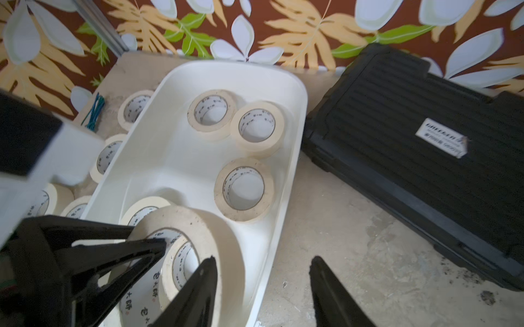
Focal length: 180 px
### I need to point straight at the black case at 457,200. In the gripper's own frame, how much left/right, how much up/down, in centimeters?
The in-plane displacement from the gripper axis to the black case at 457,200 amounts to 27.6 centimeters right and 7.2 centimeters down.

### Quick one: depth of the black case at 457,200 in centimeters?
The camera is 25.9 centimeters from the black case at 457,200.

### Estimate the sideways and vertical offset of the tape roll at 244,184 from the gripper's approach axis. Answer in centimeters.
In the gripper frame, pointing the fingers straight at the tape roll at 244,184 calls for a shift of 3.6 centimeters left and 12.3 centimeters down.

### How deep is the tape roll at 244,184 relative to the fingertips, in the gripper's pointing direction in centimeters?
26.5 centimeters.

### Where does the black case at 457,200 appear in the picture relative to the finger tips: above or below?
The black case at 457,200 appears above the finger tips in the picture.

